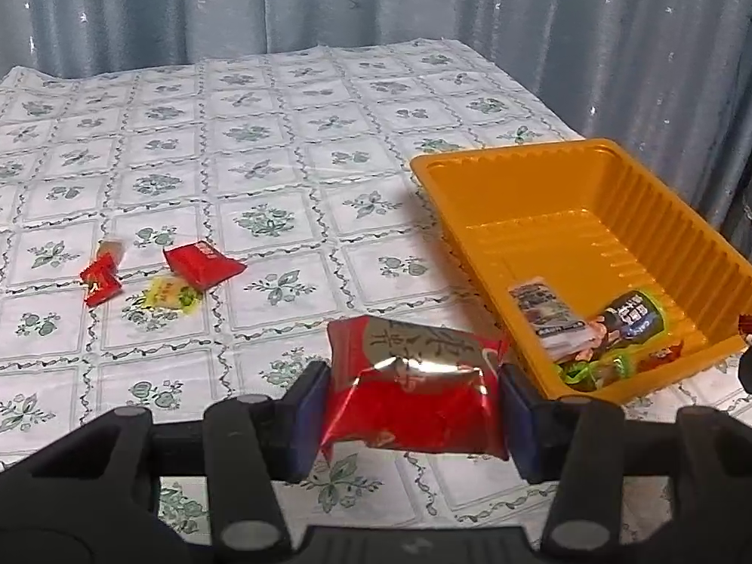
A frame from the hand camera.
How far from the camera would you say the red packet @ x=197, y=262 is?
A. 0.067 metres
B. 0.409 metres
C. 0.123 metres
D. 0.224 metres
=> B.
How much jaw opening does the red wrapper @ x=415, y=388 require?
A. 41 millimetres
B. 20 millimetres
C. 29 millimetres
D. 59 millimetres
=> A.
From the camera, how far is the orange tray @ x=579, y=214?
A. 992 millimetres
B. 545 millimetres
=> B.
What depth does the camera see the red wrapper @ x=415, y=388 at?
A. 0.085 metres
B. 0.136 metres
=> B.
